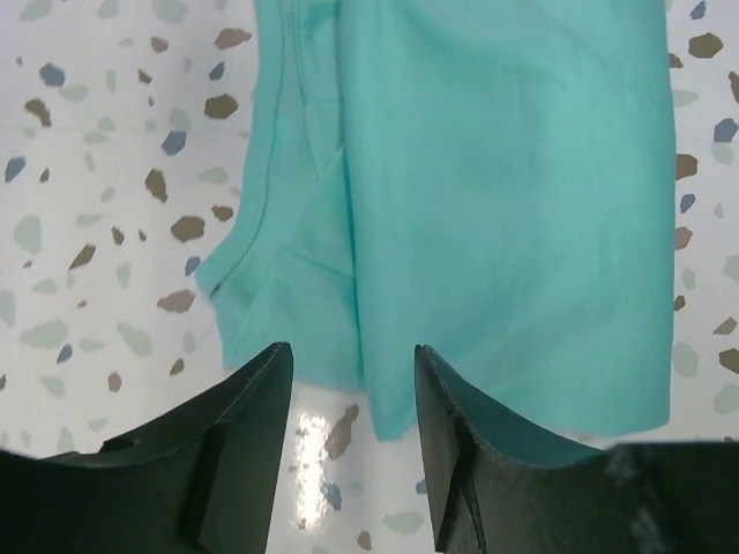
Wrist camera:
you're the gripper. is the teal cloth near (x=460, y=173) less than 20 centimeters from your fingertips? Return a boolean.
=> True
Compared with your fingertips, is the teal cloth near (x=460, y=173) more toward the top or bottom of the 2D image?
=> Top
